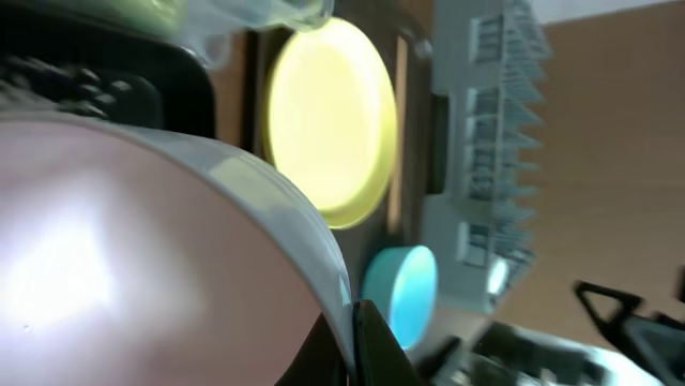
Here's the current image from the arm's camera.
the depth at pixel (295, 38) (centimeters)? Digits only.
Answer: 25.8
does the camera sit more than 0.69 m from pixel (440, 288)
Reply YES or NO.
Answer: NO
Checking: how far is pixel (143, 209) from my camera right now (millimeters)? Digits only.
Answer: 117
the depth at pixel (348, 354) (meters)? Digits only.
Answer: 0.066
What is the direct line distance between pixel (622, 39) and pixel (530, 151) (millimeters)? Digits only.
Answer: 314
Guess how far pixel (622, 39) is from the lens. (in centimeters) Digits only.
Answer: 79.9
